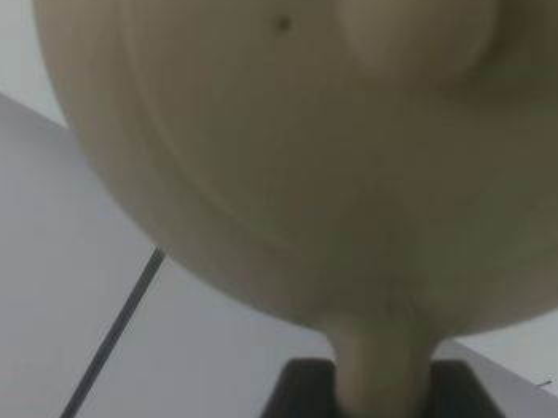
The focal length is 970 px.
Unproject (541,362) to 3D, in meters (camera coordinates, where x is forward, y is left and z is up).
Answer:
(0.360, -0.097, -0.057)

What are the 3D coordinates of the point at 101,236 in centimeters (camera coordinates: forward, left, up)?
(39.9, 7.1, -1.1)

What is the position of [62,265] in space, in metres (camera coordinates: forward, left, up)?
(0.405, 0.087, -0.022)

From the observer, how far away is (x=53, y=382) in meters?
0.42

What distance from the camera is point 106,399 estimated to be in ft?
1.40

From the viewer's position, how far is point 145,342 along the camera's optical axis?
1.361ft

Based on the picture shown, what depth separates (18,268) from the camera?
0.41 metres

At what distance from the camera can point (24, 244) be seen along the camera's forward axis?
1.321ft

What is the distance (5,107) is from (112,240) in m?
0.07

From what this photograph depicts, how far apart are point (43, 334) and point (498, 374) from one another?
0.613 ft

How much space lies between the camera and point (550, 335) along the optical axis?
34.7 cm

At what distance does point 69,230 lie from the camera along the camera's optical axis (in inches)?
15.70

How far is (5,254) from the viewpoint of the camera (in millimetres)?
405

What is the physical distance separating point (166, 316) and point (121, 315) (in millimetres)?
18

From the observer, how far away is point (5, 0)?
0.32m
